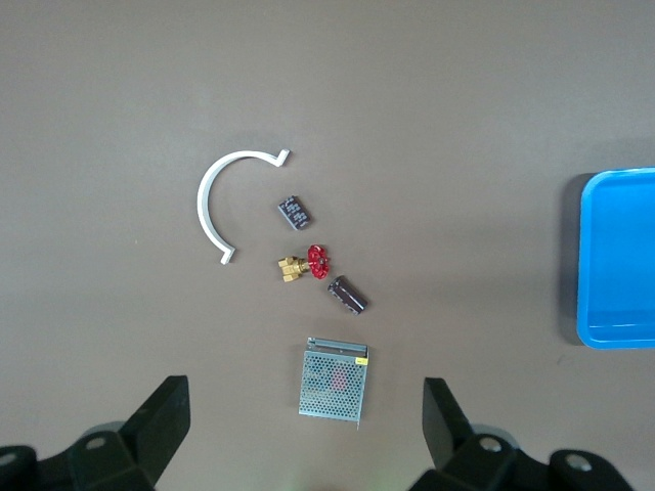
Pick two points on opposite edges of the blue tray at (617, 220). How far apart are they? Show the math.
Real span ~ 26.0 cm
Edge pixels: (616, 171), (616, 348)
Span in pixels = 348 - 171 = 177 px
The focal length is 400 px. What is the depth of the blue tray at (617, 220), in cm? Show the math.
Depth = focal length * real span / span in pixels = 400 * 26.0 / 177 = 58.8 cm
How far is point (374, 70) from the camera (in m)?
0.576
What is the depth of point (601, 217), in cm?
58.3
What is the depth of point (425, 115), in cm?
58.1
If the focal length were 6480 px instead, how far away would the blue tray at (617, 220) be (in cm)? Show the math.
Depth = focal length * real span / span in pixels = 6480 * 26.0 / 177 = 951.9 cm
